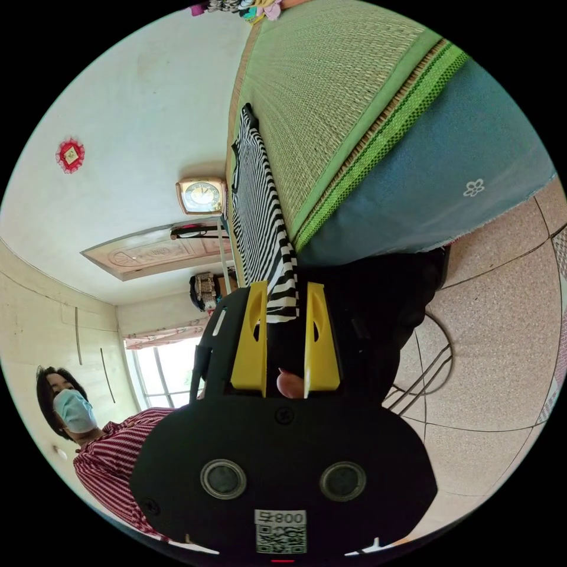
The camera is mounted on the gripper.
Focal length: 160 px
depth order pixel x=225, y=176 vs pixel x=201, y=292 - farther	pixel x=201, y=292
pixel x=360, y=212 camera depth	131 millimeters
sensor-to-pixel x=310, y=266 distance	260 millimeters
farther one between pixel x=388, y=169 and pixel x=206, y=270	pixel x=206, y=270
